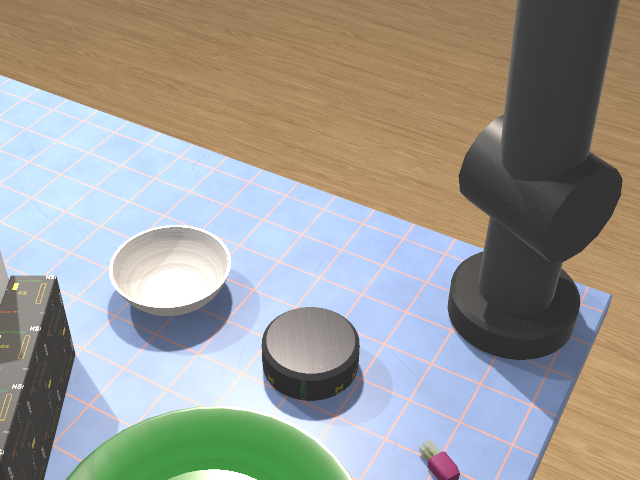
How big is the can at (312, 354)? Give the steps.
True size ~ 8.2 cm
Edges: (262, 354), (358, 354)
Apparent size = 358 - 262 = 96 px
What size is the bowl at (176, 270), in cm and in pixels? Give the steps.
True size ~ 11.1 cm
Edges: (109, 270), (229, 270)
Apparent size = 229 - 109 = 120 px
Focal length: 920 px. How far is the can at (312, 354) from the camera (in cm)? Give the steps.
Distance from the camera = focal length * true size / apparent size = 920 * 8.2 / 96 = 78.6 cm
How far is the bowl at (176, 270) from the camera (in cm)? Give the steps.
Distance from the camera = focal length * true size / apparent size = 920 * 11.1 / 120 = 85.1 cm
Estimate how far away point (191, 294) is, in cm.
87.4
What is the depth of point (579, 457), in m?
1.820
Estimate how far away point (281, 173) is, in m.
2.493
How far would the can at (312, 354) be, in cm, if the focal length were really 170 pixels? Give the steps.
Distance from the camera = focal length * true size / apparent size = 170 * 8.2 / 96 = 14.5 cm
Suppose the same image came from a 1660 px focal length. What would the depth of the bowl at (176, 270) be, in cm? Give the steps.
Distance from the camera = focal length * true size / apparent size = 1660 * 11.1 / 120 = 153.6 cm
